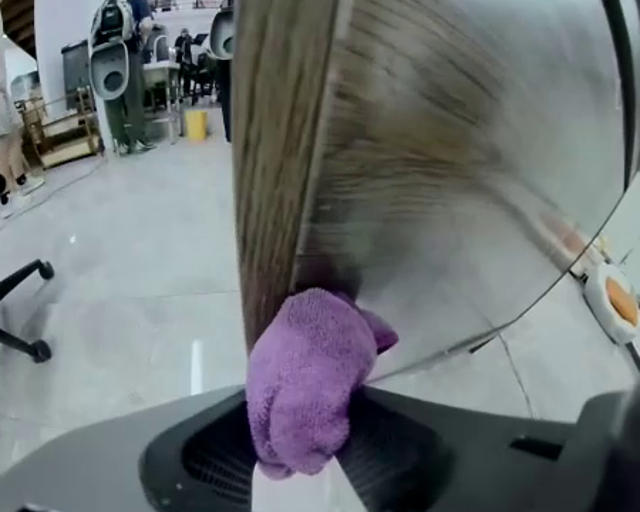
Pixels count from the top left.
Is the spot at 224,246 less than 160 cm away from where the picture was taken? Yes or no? yes
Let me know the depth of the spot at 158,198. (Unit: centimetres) 99.5 cm
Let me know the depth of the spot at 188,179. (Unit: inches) 47.8 in
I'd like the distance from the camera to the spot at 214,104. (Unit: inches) 79.0 in
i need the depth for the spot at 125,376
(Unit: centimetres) 36.2 cm
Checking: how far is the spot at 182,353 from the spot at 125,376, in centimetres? 16.8 cm
